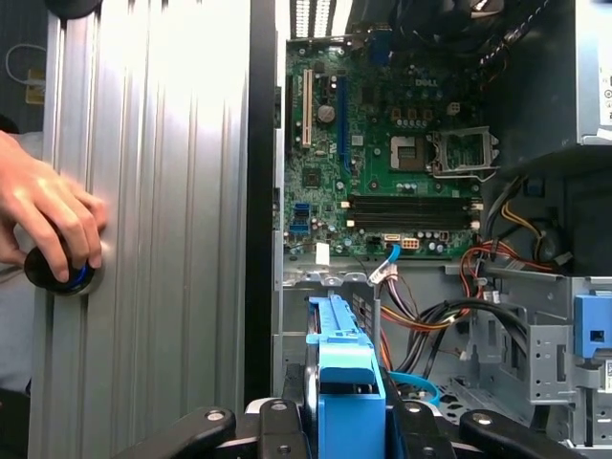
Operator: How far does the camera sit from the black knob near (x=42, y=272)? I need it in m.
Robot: approximately 0.388 m
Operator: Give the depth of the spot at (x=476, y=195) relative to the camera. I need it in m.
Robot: approximately 0.434 m
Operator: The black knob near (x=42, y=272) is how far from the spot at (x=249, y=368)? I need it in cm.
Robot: approximately 26.7 cm
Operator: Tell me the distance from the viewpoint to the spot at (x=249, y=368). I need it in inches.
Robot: approximately 10.6 in
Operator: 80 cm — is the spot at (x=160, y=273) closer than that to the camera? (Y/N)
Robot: Y
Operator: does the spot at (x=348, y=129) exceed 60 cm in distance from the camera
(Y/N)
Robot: N
